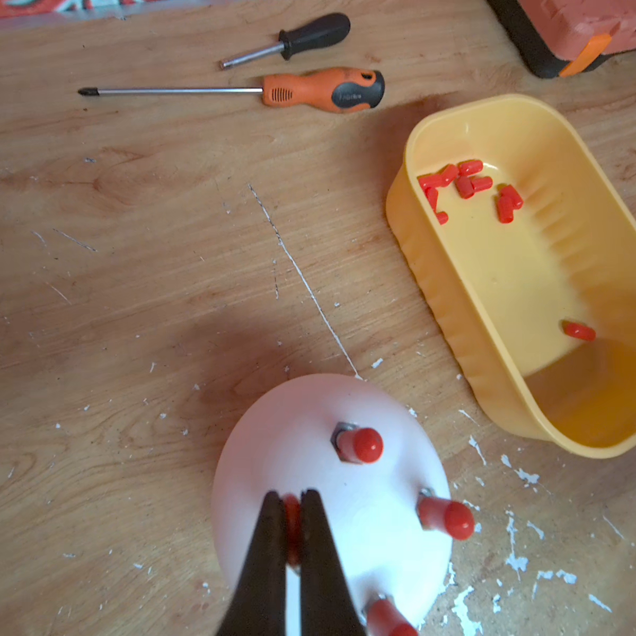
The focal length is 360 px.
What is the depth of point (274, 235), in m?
0.29
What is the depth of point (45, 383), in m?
0.23
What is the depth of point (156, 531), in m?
0.22
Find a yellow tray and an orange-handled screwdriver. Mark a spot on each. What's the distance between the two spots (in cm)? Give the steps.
Yellow tray: at (568, 263), depth ≈ 31.8 cm
Orange-handled screwdriver: at (332, 89), depth ≈ 30.9 cm
Difference in the image plane ≈ 25.4 cm
Depth difference = 31.8 - 30.9 = 0.9 cm
Distance = sqrt(difference in the image plane^2 + depth difference^2) = sqrt(25.4^2 + 0.9^2) = 25.4 cm
